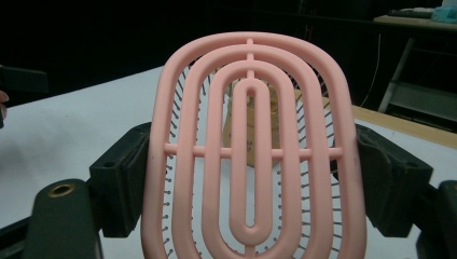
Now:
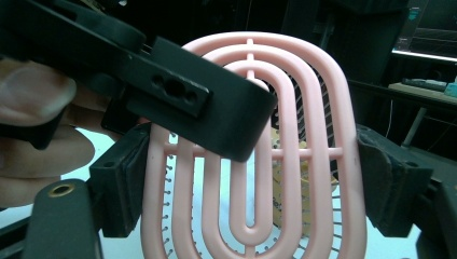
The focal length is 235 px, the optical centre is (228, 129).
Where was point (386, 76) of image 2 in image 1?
[371, 8]
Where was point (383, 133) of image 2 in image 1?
[371, 72]
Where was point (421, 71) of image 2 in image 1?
[410, 0]
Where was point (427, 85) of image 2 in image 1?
[414, 14]
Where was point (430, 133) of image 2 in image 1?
[418, 65]
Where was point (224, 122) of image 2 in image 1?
moved
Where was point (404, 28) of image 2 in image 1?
out of view
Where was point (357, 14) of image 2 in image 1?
out of view
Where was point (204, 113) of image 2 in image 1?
moved
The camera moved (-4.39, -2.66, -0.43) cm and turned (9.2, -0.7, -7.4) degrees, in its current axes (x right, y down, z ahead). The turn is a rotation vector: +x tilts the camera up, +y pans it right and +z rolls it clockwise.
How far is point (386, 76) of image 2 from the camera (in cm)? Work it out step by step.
Same point in image 1: (371, 8)
Lens distortion: small
Corrected for the turn = (371, 8) rotated by (-9.2, 0.7, 7.4) degrees = (378, 70)
Parallax in x = 378 - 386 = -8 px, too small to triangulate
Estimated depth ≈ 141.0 cm
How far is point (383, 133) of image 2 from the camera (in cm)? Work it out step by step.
Same point in image 1: (371, 72)
Lens distortion: small
Corrected for the turn = (371, 72) rotated by (-9.2, 0.7, 7.4) degrees = (376, 129)
Parallax in x = 376 - 383 = -7 px, too small to triangulate
Estimated depth ≈ 148.0 cm
